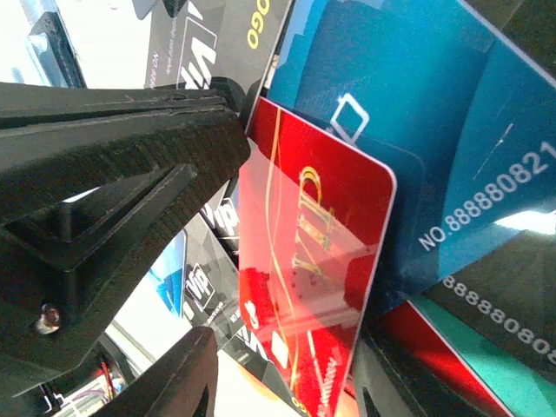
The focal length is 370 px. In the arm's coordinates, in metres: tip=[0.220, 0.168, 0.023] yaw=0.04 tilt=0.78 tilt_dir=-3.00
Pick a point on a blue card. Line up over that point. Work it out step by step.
Blue card: at (402, 74)
Where the gripper would land: (311, 327)
Error right in the picture ≈ 0.018 m
Error up in the picture ≈ 0.066 m
Picture right, in the arm's axes = (cos(yaw), sin(yaw)) = (cos(0.04), sin(0.04)) = (0.999, 0.040)
Picture up, in the arm's axes = (-sin(yaw), cos(yaw)) = (-0.040, 0.999)
Move = error right × picture right + error up × picture up = 0.018 × (0.999, 0.040) + 0.066 × (-0.040, 0.999) = (0.015, 0.067) m
Target = tip + move = (0.220, 0.168) + (0.015, 0.067) = (0.235, 0.235) m
Distance to move = √(0.015² + 0.067²) = 0.069 m
Lined up already (within 0.02 m)? 0.069 ≥ 0.02, so no
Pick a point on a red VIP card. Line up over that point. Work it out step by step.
Red VIP card: at (315, 199)
Where the gripper would land: (311, 327)
Error right in the picture ≈ 0.001 m
Error up in the picture ≈ 0.038 m
Picture right, in the arm's axes = (cos(yaw), sin(yaw)) = (cos(0.04), sin(0.04)) = (0.999, 0.040)
Picture up, in the arm's axes = (-sin(yaw), cos(yaw)) = (-0.040, 0.999)
Move = error right × picture right + error up × picture up = 0.001 × (0.999, 0.040) + 0.038 × (-0.040, 0.999) = (-0.001, 0.038) m
Target = tip + move = (0.220, 0.168) + (-0.001, 0.038) = (0.219, 0.206) m
Distance to move = √((-0.001)² + 0.038²) = 0.038 m
Lined up already (within 0.02 m)? 0.038 ≥ 0.02, so no
